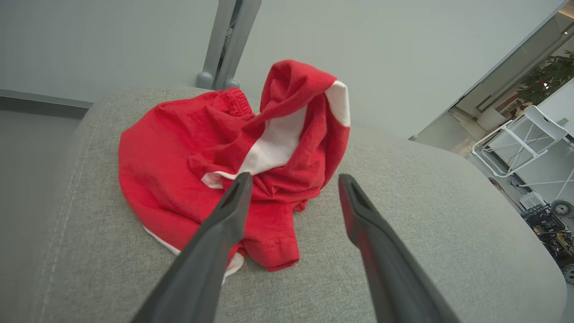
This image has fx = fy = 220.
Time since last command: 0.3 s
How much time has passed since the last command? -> 0.3 seconds have passed since the last command.
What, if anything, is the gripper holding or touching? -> The gripper does not appear to be holding anything.
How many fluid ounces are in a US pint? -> There are 16 US fluid ounces in a US pint.
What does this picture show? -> A crumpled red and white piece of fabric lies on a grey surface in front of two dark gripper fingers, with a white rack and some equipment in the background at the right.
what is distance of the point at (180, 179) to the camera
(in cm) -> 17.8 cm
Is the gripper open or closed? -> The gripper is open.
